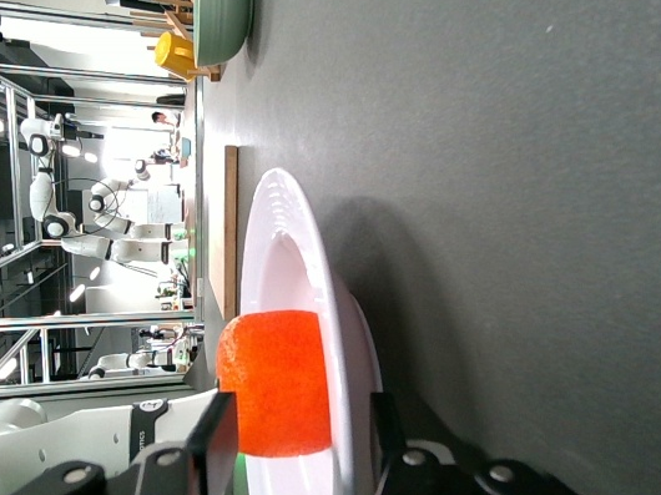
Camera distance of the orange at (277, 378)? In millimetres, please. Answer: 185 millimetres
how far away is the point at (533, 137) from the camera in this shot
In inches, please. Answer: 4.5 inches
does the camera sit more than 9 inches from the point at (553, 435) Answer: no
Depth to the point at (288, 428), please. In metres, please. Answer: 0.183 metres
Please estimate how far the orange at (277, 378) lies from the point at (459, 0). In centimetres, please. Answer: 14.3 centimetres
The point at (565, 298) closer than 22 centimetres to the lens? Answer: yes
